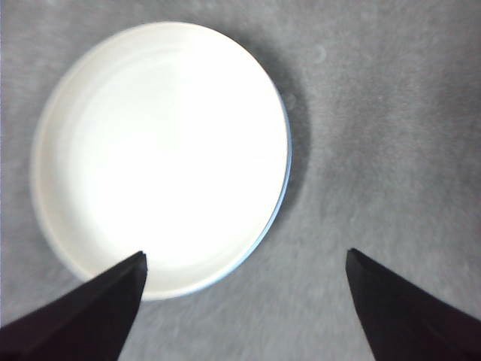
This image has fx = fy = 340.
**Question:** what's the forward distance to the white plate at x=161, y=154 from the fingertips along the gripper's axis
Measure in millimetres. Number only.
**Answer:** 166

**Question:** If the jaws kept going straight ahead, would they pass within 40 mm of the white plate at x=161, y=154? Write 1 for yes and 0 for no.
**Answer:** 0

